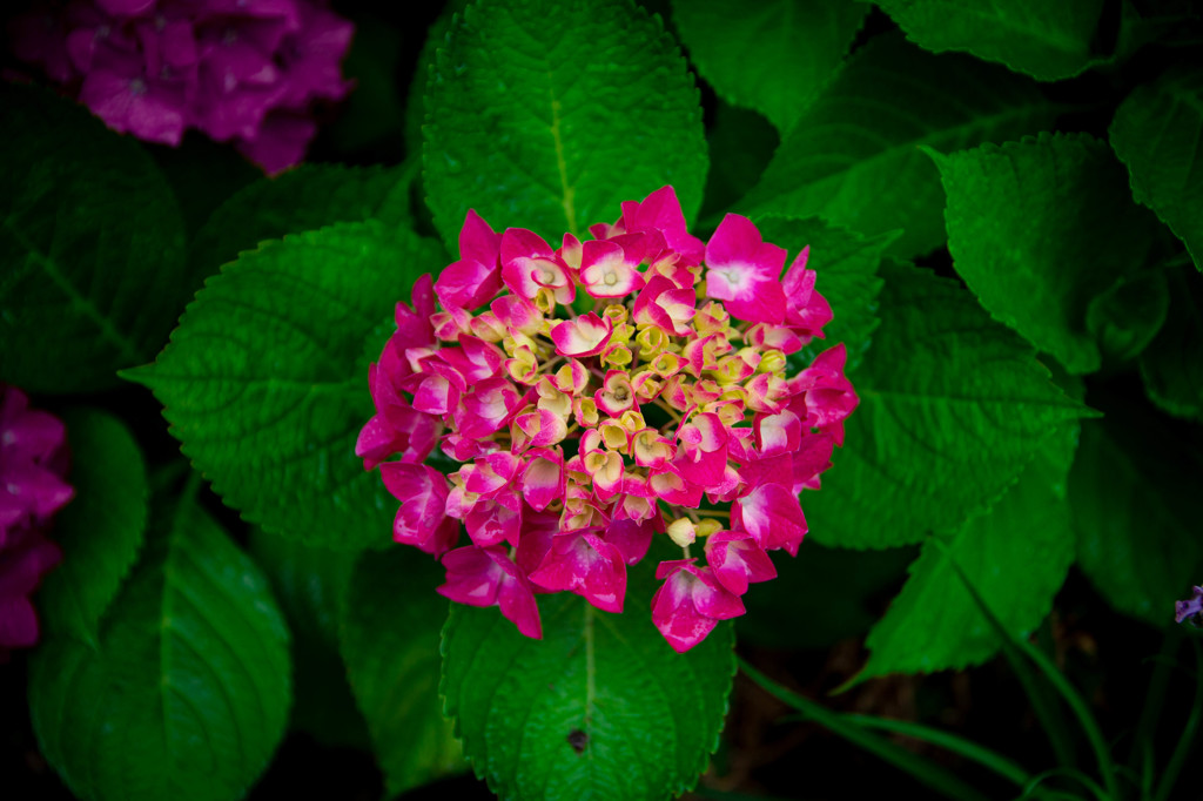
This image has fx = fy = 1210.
I need the width of the pink flower cluster @ x=609, y=414. Report lengths in metres. Roughly is fine. Return JSON.

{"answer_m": 0.11}

What's the distance to the green leaf @ x=888, y=139 from the camera position? Report lengths in metres. Roughly is fine. Return JSON.

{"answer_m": 0.34}

